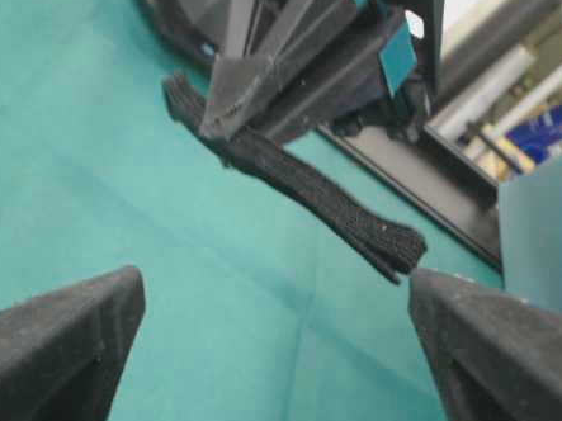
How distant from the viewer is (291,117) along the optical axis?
30.1cm

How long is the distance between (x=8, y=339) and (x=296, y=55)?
0.201 metres

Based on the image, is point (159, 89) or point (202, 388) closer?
point (202, 388)

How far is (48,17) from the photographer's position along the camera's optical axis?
63.0 centimetres

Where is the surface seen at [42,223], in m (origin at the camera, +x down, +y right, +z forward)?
(0.008, -0.138, 0.479)

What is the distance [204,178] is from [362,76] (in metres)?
0.317

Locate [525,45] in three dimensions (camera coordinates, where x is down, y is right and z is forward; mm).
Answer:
(-615, 910, 3093)

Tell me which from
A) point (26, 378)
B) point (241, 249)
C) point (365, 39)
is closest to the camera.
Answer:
point (26, 378)

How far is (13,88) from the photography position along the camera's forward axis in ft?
1.787

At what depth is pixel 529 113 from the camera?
2.844 metres

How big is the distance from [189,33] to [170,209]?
0.222 m

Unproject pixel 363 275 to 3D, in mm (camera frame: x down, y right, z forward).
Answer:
(55, 69, 689)

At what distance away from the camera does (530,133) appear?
2.895 m

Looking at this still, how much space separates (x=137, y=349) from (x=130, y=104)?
228 mm

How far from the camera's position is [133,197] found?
55.3cm

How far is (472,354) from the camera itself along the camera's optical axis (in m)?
0.117

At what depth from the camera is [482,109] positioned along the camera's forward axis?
313.5cm

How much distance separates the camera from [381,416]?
57.5cm

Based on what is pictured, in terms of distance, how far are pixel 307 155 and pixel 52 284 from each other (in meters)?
0.355

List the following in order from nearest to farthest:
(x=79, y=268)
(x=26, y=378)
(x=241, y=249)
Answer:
1. (x=26, y=378)
2. (x=79, y=268)
3. (x=241, y=249)

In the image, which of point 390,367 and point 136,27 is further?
point 136,27

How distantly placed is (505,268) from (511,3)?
2.195 m

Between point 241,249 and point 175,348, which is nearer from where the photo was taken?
point 175,348
